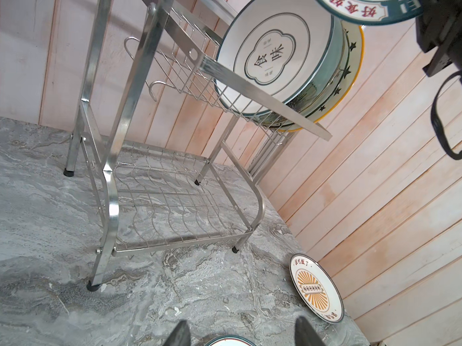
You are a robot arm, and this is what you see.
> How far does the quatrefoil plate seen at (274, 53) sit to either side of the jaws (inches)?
1.9 in right.
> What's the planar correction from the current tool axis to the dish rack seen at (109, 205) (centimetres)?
15.5 cm left, 3.2 cm down.
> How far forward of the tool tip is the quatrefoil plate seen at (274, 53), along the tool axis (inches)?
13.6 in.
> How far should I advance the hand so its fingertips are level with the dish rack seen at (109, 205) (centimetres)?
16.7 cm.
